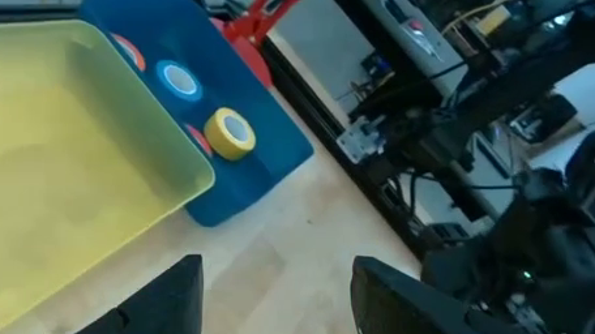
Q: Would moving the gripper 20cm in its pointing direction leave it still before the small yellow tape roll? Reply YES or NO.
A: YES
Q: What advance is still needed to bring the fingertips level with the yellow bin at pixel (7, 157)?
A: 21.9cm forward.
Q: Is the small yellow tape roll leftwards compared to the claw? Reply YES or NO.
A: YES
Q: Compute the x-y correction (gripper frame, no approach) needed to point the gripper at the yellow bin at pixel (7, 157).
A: Move the gripper 18.8cm to the left and 2.9cm down.
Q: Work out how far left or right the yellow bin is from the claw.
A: 18.8cm to the left, more or less.
